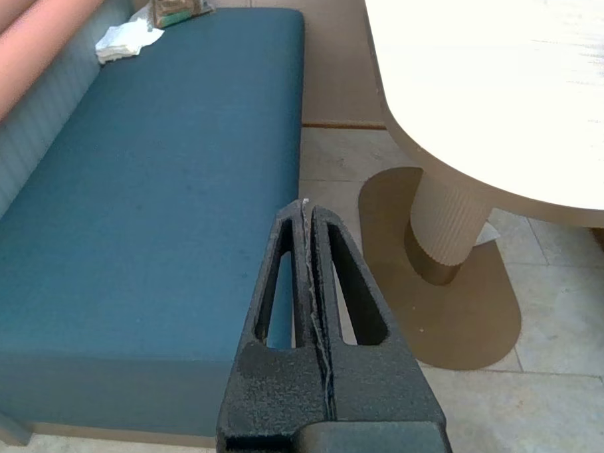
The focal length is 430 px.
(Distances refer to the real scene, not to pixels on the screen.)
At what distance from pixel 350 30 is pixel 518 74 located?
1.176 meters

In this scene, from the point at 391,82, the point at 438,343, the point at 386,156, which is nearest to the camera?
the point at 391,82

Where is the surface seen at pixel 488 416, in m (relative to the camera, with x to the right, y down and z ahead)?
(0.444, 0.457, 1.074)

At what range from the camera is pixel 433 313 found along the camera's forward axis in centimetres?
122.9

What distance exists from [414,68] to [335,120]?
1364 millimetres

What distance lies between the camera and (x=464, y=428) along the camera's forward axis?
104.6 centimetres

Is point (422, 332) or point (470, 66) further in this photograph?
point (422, 332)

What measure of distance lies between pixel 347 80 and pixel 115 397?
4.656ft

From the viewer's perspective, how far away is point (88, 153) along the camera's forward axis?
83.9 centimetres

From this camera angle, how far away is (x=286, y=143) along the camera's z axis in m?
0.895

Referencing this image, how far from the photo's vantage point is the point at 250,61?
113.2cm

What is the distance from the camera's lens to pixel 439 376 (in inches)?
44.35

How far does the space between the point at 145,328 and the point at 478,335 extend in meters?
0.939

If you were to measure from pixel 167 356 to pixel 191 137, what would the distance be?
19.45 inches

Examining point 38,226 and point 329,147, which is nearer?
point 38,226

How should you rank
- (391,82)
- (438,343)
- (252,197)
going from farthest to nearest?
(438,343), (252,197), (391,82)

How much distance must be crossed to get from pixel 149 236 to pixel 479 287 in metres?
0.991

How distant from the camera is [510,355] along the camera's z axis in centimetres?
119.1

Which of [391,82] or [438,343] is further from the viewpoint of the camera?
[438,343]

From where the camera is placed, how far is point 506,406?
1097 millimetres

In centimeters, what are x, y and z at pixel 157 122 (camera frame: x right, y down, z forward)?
(-31.2, -22.4, 92.1)

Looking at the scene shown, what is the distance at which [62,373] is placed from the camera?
583 millimetres

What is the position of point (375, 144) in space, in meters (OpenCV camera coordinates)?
(0.288, -0.327, 1.776)
